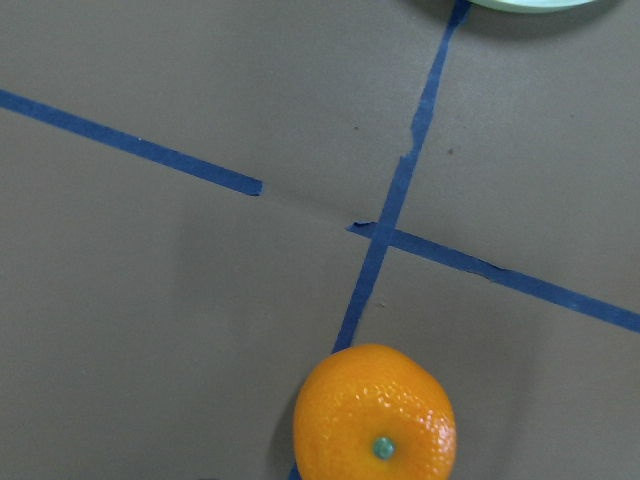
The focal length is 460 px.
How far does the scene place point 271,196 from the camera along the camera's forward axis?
0.840 feet

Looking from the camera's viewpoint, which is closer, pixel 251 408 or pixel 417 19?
pixel 251 408

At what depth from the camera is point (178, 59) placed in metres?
0.263

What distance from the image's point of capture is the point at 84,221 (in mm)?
254

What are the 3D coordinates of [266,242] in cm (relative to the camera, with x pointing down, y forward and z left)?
(0.2, 25.3, 3.0)

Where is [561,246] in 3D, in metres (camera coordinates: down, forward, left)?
(0.004, 0.255, -0.132)

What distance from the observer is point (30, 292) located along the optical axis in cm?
25.0

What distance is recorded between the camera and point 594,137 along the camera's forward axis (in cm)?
26.1

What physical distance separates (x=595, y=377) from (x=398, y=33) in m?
0.219

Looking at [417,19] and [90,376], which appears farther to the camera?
[417,19]

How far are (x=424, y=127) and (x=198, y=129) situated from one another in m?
0.127

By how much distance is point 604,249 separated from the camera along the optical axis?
0.255 meters

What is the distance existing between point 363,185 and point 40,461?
225 millimetres

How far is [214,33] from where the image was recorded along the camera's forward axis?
0.265 m

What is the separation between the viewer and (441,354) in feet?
0.814

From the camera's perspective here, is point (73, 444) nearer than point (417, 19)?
Yes

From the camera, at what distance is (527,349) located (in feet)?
0.817

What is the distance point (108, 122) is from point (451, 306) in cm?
21.6

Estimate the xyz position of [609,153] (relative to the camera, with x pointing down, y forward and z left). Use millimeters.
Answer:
(-48, 260, -163)

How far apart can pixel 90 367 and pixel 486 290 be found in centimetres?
21.7

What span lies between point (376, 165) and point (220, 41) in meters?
0.114
